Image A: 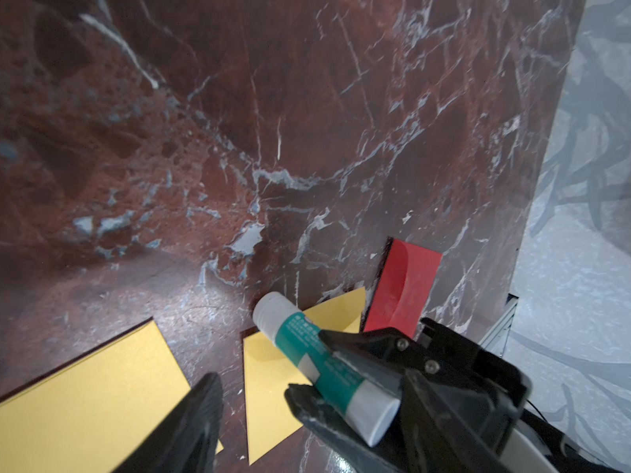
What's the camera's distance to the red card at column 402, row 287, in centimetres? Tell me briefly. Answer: Maybe 26.0 cm.
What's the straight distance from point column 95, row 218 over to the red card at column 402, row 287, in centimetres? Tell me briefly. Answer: That's roughly 23.8 cm.
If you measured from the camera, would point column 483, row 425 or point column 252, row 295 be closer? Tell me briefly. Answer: Pretty sure it's point column 483, row 425.
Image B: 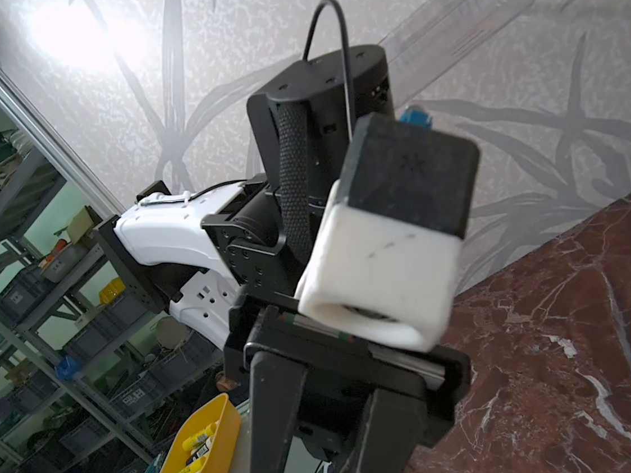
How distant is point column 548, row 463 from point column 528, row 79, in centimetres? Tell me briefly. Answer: Just about 52.2 cm.
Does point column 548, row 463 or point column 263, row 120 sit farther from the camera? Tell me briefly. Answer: point column 548, row 463
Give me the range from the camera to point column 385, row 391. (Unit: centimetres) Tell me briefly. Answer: About 13.3 cm from the camera.
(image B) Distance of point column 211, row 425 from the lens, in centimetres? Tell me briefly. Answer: Close to 81.9 cm.
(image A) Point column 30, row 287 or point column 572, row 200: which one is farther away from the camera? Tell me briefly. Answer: Farther: point column 572, row 200
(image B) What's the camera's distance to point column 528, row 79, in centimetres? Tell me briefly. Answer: Roughly 63.3 cm.
